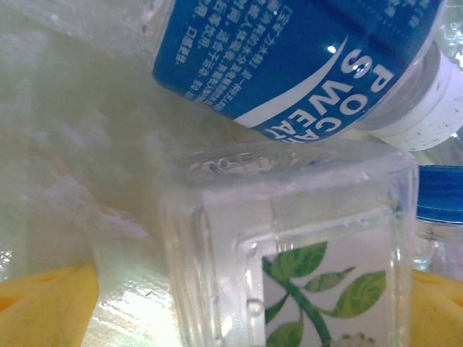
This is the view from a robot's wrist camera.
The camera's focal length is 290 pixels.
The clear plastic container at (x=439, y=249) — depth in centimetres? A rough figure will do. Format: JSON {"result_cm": 15}
